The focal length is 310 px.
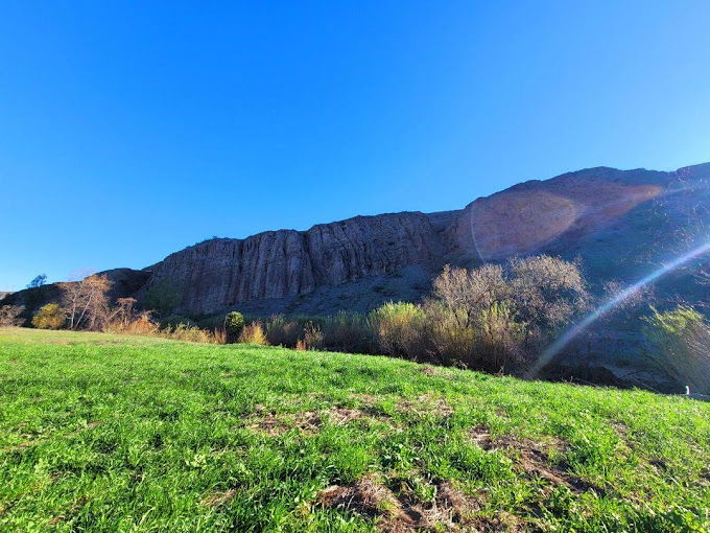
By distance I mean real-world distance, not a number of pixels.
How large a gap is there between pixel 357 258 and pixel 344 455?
131ft

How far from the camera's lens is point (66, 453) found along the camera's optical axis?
2.68 m

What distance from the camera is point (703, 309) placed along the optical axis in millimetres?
16828

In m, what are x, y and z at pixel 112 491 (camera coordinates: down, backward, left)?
(1.59, -2.17, 1.72)

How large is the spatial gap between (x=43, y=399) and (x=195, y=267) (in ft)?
159

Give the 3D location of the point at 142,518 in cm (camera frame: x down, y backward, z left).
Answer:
(156, -189, 131)

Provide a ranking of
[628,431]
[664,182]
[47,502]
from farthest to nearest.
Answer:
[664,182]
[628,431]
[47,502]

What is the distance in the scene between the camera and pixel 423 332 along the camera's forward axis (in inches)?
522

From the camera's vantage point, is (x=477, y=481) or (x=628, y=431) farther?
(x=628, y=431)

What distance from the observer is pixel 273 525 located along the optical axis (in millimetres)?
1931

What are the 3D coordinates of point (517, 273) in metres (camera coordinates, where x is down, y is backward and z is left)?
(0.41, -18.69, -9.89)

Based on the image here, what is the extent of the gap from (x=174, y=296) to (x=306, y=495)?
4595 centimetres

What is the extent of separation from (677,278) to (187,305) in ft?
172

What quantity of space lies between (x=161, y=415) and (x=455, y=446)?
3.41 metres

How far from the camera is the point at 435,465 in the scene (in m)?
2.71

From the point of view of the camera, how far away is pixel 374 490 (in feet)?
7.82

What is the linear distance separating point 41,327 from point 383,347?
113 feet

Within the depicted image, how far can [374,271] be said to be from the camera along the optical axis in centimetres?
4119

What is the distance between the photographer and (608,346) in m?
15.0

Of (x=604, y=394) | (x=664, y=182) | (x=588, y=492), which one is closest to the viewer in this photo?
(x=588, y=492)

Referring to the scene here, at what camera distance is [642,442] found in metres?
3.46

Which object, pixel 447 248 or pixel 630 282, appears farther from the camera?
pixel 447 248

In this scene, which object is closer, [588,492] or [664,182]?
[588,492]
